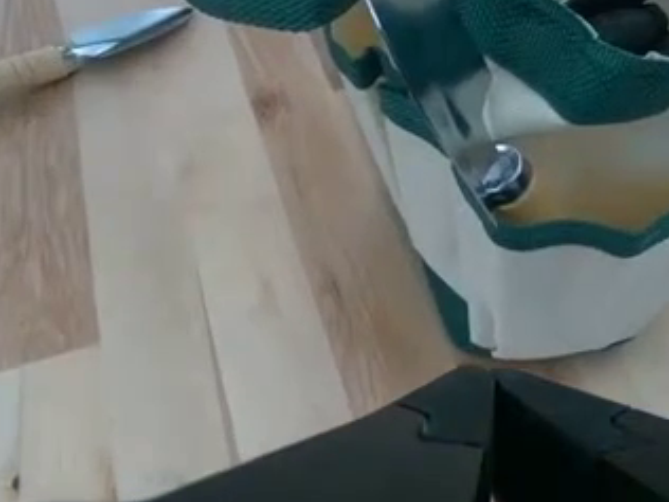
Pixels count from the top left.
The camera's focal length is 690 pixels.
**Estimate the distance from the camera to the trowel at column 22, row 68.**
38.7 cm

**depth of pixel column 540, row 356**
24.2 cm

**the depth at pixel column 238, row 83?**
38.6 cm

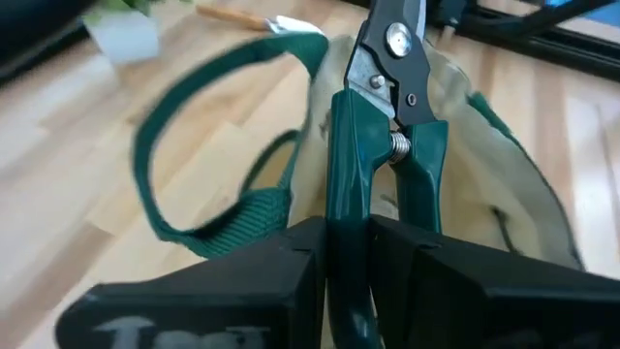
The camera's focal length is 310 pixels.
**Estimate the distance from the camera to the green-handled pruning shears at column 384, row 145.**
11.0 cm

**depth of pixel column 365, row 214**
9.9 cm

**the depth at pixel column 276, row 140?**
31.9 cm

